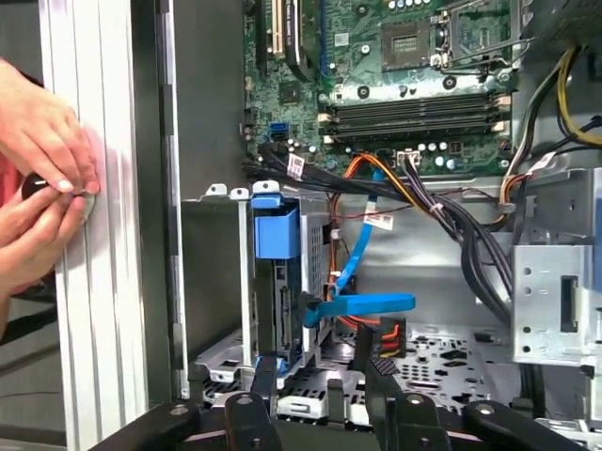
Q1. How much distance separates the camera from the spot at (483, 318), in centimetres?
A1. about 34.2 centimetres

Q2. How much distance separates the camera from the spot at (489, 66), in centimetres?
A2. about 31.3 centimetres

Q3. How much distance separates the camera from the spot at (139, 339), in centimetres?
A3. about 46.2 centimetres

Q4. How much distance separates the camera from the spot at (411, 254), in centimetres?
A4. about 36.0 centimetres

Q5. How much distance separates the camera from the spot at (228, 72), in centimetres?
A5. about 34.1 centimetres

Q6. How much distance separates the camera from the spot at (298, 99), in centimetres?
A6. about 36.5 centimetres

